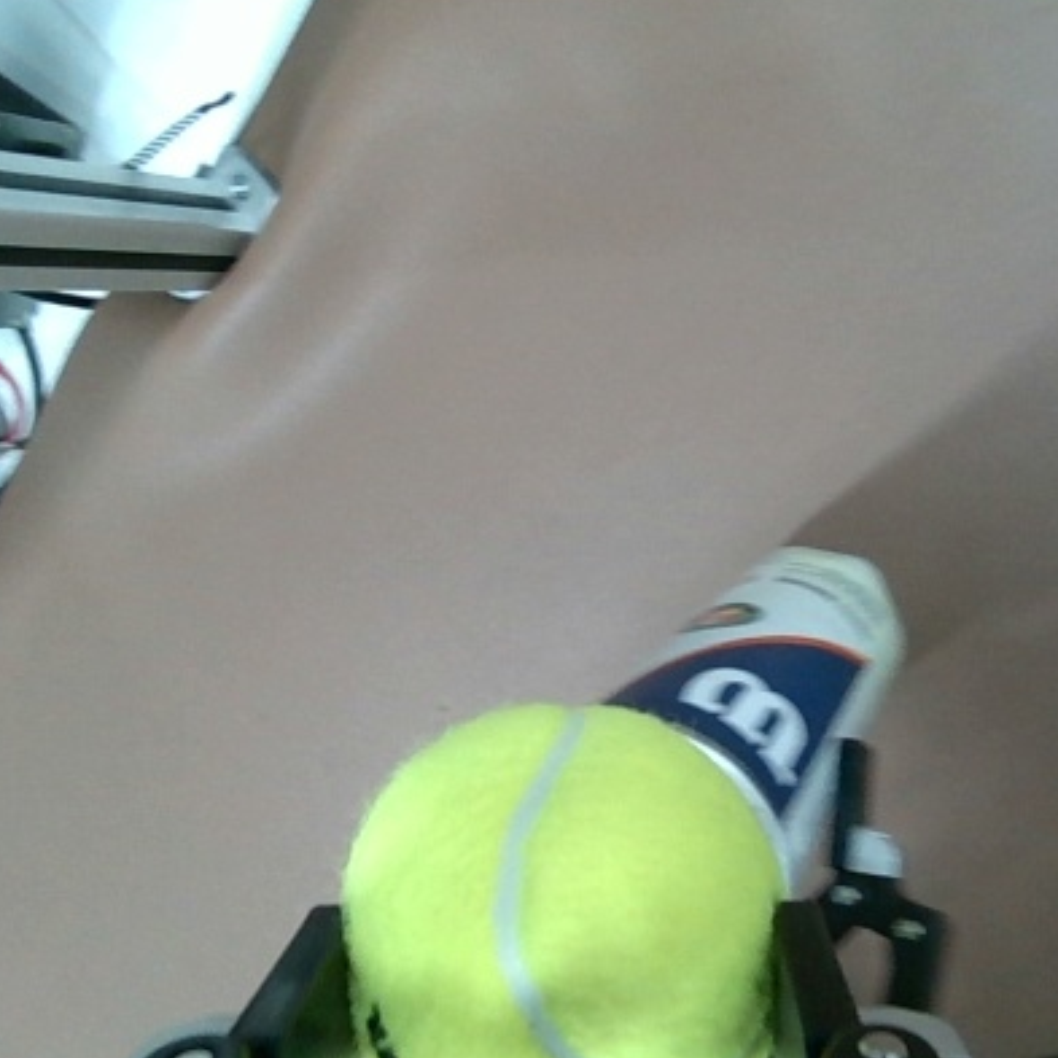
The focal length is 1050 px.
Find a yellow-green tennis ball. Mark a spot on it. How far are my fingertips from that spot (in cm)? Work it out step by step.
Where the fingertips would meet: pixel (564, 946), depth ≈ 16.4 cm
Yellow-green tennis ball: pixel (563, 884), depth ≈ 13.0 cm
Forward = object depth - fingertip depth = 13.0 - 16.4 = -3.4 cm
Right of the fingertips ≈ 0.2 cm
Down from the fingertips ≈ -2.0 cm
Straight-line distance = √(forward² + right² + down²) = √((-3.4)² + 0.2² + (-2.0)²) = 3.9 cm
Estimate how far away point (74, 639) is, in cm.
60.7
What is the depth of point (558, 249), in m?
0.450
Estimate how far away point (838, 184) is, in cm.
40.5
